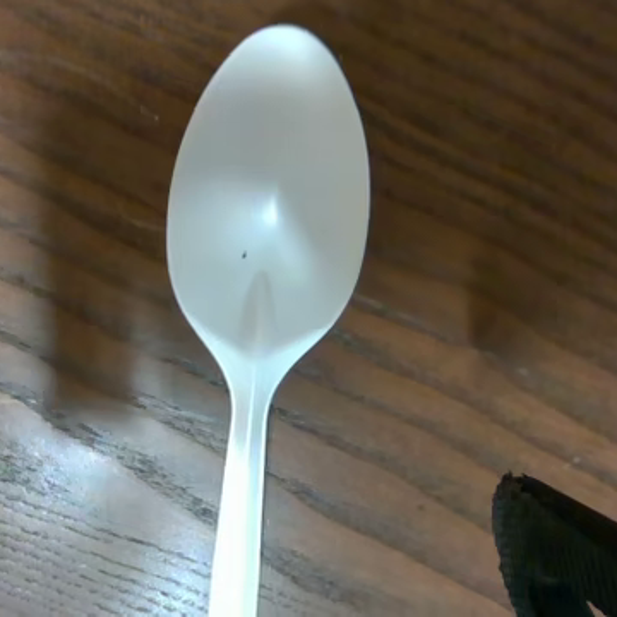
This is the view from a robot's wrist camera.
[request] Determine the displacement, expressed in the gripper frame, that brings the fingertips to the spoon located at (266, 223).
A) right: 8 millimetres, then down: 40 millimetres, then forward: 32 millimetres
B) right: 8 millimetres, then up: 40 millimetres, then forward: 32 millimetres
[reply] B) right: 8 millimetres, then up: 40 millimetres, then forward: 32 millimetres
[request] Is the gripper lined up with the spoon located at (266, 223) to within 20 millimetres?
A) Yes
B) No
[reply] B) No
